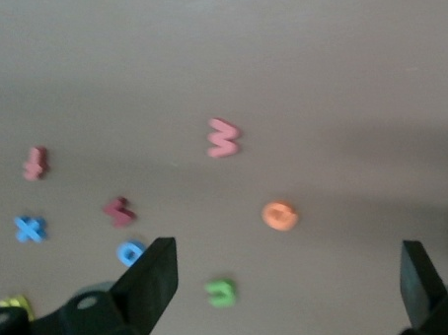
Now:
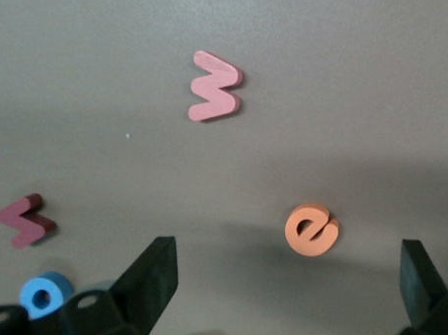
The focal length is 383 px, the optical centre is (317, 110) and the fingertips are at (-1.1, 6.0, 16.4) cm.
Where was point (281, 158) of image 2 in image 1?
[264, 176]
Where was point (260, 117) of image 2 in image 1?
[250, 154]
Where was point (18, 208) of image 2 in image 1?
[112, 204]
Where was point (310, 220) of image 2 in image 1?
[281, 211]
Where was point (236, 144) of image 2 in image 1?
[237, 169]
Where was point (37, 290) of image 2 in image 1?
[128, 250]
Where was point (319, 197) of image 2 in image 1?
[286, 198]
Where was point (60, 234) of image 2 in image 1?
[138, 220]
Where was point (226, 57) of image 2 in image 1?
[229, 121]
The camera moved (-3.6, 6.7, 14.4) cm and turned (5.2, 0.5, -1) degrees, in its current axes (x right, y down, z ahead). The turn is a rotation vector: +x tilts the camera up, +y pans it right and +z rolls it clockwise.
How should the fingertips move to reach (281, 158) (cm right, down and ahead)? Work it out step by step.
Same point in image 1: (264, 176)
Lens distortion: small
Without the rotation = (264, 176) rotated by (-5.2, -0.5, 1) degrees = (258, 212)
Shift in y = 212 − 158 = 54 px
Pixels from centre = 212 − 110 = 102 px
Depth = (focal length × move down − pixels from centre × move ahead) ÷ shift = (383 × 6.7 − 102 × 14.4) ÷ 54 = (2566.1 − 1468.8) ÷ 54 = 1097.3 ÷ 54 = 20.3 cm
Right of the camera = (x − centre x) × depth ÷ focal length = (281 − 317) × 20.3 ÷ 383 = -1.9 cm
Down from the camera = (y − centre y) × depth ÷ focal length = (158 − 110) × 20.3 ÷ 383 = 2.5 cm
Offset = (right, down, depth) − fingertips = (-1.9, 2.5, 20.3) − (-1.1, 6.0, 16.4) = (-0.8, -3.5, 3.9) cm
Between the fingers? no
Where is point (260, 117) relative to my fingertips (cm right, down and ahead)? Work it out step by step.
Same point in image 1: (250, 154)
Lens distortion: small
Without the rotation = (250, 154) rotated by (-5.2, -0.5, 1) degrees = (244, 189)
Shift in y = 189 − 117 = 72 px
Pixels from centre = 189 − 110 = 79 px
Depth = (focal length × move down − pixels from centre × move ahead) ÷ shift = (383 × 6.7 − 79 × 14.4) ÷ 72 = (2566.1 − 1137.6) ÷ 72 = 1428.5 ÷ 72 = 19.8 cm
Right of the camera = (x − centre x) × depth ÷ focal length = (260 − 317) × 19.8 ÷ 383 = -2.9 cm
Down from the camera = (y − centre y) × depth ÷ focal length = (117 − 110) × 19.8 ÷ 383 = 0.4 cm
Offset = (right, down, depth) − fingertips = (-2.9, 0.4, 19.8) − (-1.1, 6.0, 16.4) = (-1.8, -5.6, 3.4) cm
Between the fingers? no
